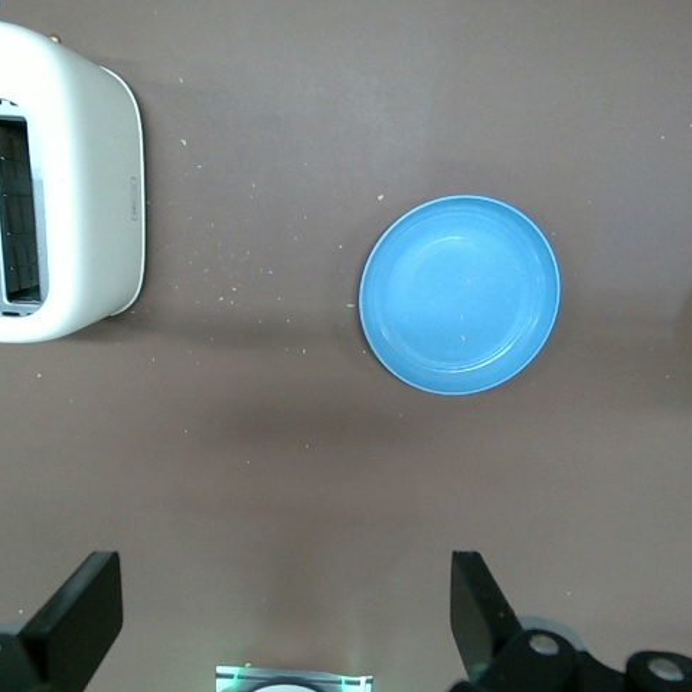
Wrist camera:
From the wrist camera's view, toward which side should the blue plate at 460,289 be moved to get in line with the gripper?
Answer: left
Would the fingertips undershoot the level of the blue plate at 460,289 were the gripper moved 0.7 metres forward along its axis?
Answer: No.
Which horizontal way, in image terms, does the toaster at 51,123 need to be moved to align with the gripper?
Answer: right
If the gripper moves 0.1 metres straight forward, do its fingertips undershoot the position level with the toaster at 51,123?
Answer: Yes.
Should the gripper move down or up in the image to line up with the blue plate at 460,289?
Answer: up
